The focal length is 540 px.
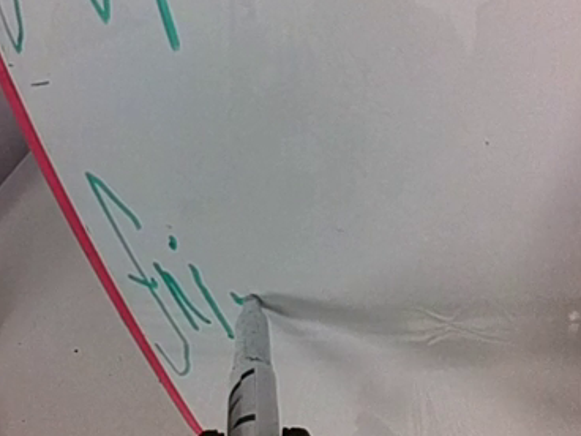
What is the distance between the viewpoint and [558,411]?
114 millimetres

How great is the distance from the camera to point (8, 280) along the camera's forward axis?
1.332 feet

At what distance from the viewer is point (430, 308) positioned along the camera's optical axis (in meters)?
0.12

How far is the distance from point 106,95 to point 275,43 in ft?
0.17

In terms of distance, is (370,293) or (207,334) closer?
(370,293)

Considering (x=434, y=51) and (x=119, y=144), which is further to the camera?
(x=119, y=144)

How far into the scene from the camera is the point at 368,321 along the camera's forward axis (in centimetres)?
12.7

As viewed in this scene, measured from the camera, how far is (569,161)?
8.1 cm

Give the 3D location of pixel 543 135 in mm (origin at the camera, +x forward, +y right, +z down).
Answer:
(80, 41, -13)

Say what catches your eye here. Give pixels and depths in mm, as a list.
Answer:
- marker [250, 379]: 114 mm

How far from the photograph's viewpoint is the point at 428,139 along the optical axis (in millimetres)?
92

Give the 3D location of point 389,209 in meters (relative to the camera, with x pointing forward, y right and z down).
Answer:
(0.105, 0.019, -0.002)

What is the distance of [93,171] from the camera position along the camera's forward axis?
0.15m

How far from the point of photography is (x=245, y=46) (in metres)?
0.10

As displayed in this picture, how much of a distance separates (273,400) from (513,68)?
0.08 m

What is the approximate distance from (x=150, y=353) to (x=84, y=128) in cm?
9.8

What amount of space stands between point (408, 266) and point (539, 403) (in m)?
0.05

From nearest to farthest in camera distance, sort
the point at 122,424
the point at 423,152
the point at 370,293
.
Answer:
1. the point at 423,152
2. the point at 370,293
3. the point at 122,424
